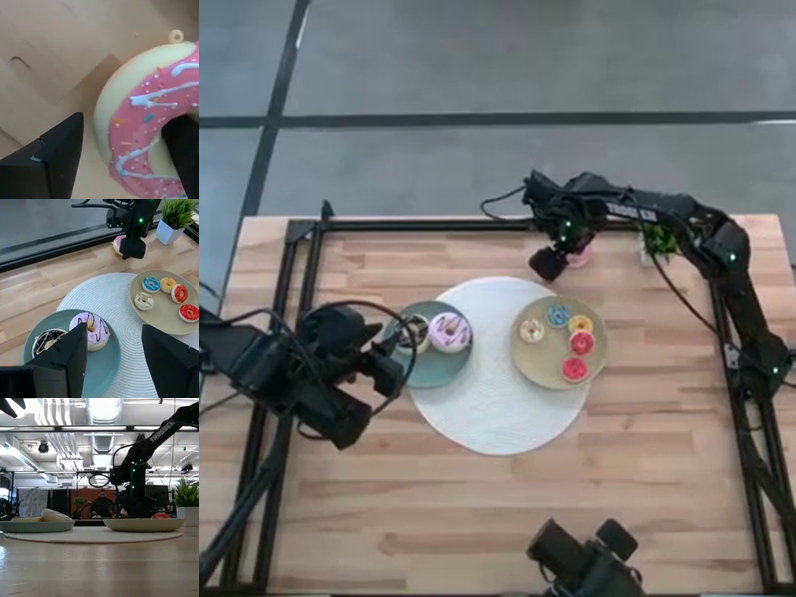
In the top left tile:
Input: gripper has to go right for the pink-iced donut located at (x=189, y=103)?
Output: Yep
